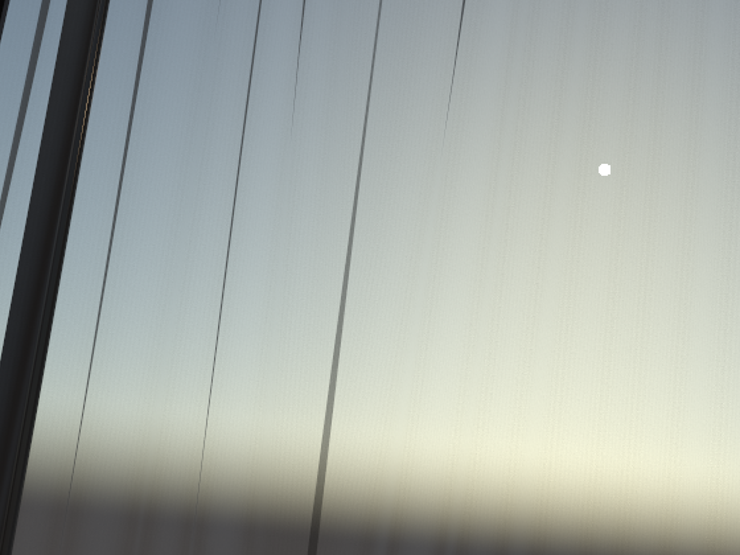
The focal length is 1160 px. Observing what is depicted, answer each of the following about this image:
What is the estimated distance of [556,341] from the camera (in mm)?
1886

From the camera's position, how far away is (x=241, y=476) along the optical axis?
2050 mm

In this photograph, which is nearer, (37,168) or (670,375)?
(670,375)

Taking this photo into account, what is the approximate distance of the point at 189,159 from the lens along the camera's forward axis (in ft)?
7.47

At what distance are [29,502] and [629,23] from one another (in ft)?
4.53

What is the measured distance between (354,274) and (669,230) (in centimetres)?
55

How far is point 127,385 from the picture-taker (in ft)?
7.06

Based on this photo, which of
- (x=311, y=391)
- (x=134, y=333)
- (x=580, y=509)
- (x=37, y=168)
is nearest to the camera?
(x=580, y=509)

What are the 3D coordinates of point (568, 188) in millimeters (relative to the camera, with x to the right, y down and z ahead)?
(337, -152, 1958)

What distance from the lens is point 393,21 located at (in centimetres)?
217

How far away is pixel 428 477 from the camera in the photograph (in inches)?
75.7

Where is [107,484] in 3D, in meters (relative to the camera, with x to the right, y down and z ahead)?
(-0.47, 0.37, 2.11)

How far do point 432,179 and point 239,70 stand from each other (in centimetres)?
45

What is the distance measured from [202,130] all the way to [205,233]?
20 centimetres

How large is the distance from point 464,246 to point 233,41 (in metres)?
0.63

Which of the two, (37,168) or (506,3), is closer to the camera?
(506,3)

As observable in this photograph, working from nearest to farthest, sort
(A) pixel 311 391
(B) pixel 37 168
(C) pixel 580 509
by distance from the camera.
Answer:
(C) pixel 580 509
(A) pixel 311 391
(B) pixel 37 168

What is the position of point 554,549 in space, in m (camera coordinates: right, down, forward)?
(0.29, 0.43, 1.82)

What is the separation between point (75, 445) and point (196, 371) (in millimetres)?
273

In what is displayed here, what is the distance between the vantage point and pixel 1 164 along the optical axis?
94.5 inches

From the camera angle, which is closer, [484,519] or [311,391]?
[484,519]

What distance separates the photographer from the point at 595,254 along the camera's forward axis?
193 cm

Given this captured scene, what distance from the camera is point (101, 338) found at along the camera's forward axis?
2.14 metres
